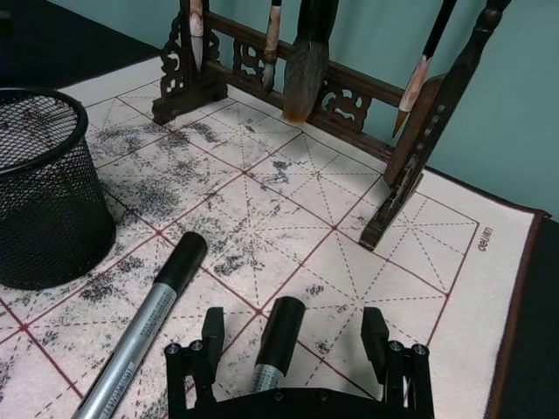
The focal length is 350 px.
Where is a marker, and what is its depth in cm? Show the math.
Position in the image: (280, 319)
Edges: (261, 341), (293, 350)
Apparent size = √((293 − 261)² + (350 − 341)²) = 33 px
Physical size ≈ 1.9 cm
Distance = focal length × physical size / apparent size = 350 × 1.9 / 33 = 20.2 cm
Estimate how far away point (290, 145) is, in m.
0.36
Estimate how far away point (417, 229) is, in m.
0.29
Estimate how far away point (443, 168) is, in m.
0.36
